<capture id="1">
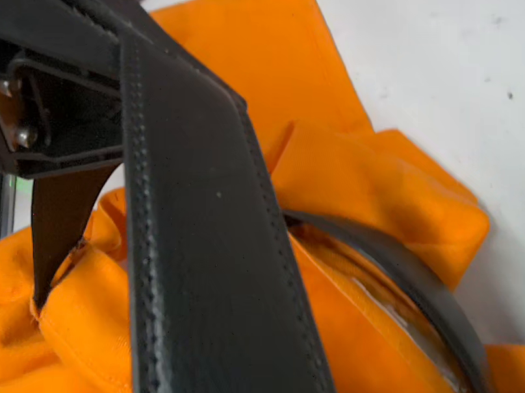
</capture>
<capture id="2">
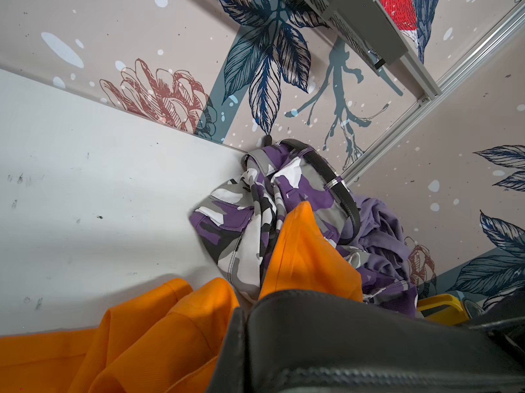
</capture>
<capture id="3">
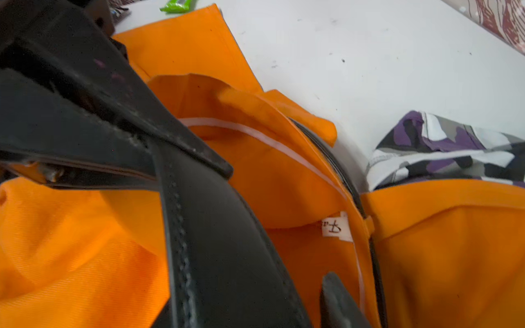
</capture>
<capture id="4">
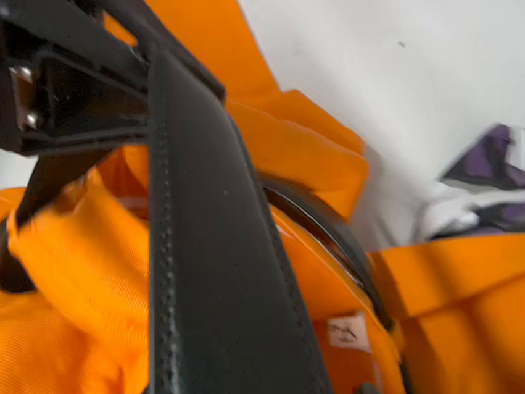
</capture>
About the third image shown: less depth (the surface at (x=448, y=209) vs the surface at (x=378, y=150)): the surface at (x=448, y=209)
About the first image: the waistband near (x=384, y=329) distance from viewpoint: 18.1 centimetres
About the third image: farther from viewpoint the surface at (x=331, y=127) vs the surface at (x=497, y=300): the surface at (x=331, y=127)
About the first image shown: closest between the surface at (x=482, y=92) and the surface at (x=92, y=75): the surface at (x=92, y=75)
